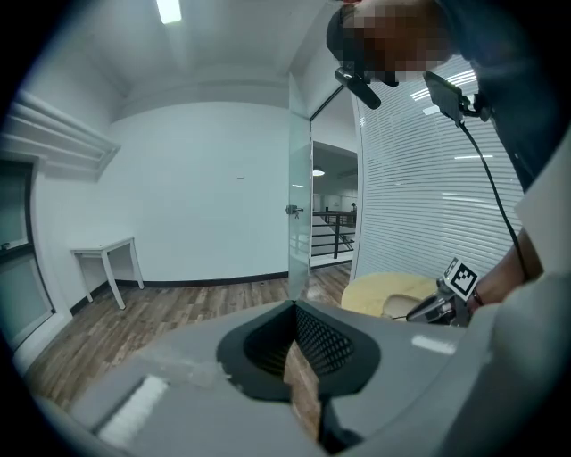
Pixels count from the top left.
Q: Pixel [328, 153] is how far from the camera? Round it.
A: Roughly 2.4 m.
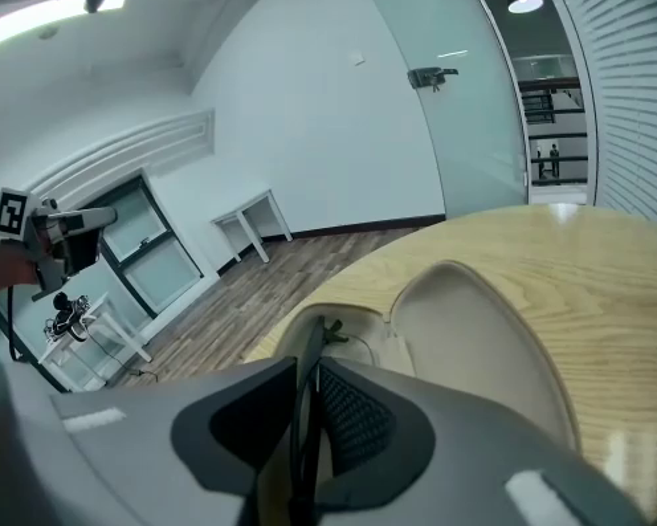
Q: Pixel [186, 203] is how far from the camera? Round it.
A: Roughly 2.2 m.
